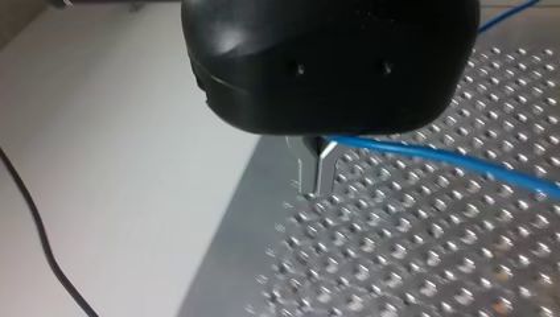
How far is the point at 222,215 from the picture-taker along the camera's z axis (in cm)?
31.1

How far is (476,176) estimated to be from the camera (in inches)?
11.17

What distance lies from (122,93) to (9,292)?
0.744 ft

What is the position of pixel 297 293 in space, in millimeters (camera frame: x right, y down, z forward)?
(9, 79, 259)

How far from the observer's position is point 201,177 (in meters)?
0.341

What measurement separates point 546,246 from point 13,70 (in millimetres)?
622

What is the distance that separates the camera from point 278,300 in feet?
0.852

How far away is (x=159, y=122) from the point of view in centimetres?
40.0

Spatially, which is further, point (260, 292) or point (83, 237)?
point (83, 237)

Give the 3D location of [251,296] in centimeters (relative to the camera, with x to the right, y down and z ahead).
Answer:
(-2.2, 8.3, 26.5)

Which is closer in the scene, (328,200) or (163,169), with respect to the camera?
(328,200)

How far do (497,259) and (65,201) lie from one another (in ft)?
1.133

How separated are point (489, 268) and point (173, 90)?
33.6cm

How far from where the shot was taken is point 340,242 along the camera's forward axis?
275mm

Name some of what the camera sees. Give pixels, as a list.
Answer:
- cable (428,155)

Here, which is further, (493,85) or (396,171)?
(493,85)

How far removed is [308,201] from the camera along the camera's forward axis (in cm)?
30.1

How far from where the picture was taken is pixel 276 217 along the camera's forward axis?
0.299 m
